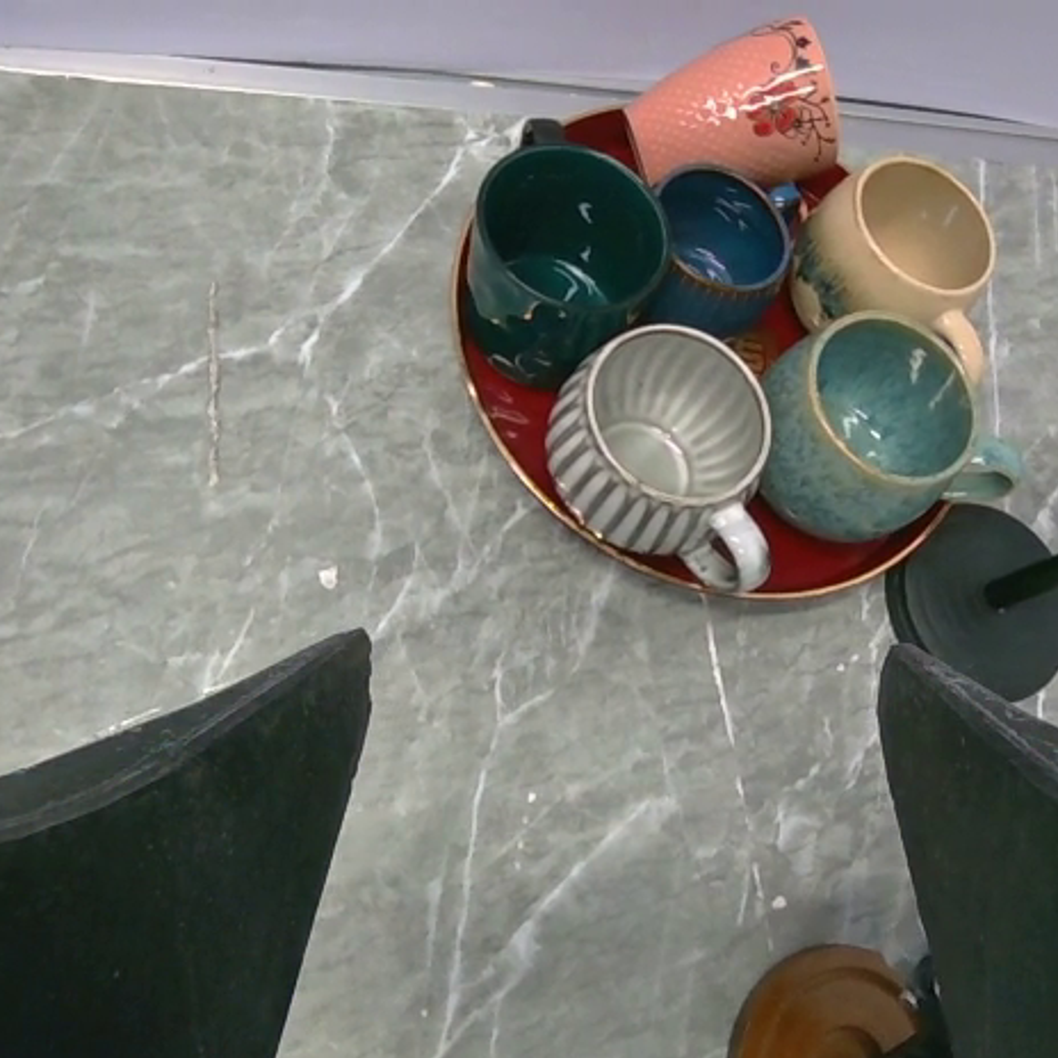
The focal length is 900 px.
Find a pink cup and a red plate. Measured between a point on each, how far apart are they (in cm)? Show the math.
Pink cup: at (730, 96), depth ≈ 45.8 cm
Red plate: at (530, 436), depth ≈ 44.2 cm
Gap across the image ≈ 20.4 cm
Depth gap = 45.8 − 44.2 = 1.6 cm
Distance = √(gap across the image² + depth gap²) = √(20.4² + 1.6²) = 20.5 cm
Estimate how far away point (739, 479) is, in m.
0.407
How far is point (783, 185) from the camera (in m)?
0.483
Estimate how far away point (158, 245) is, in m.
0.428
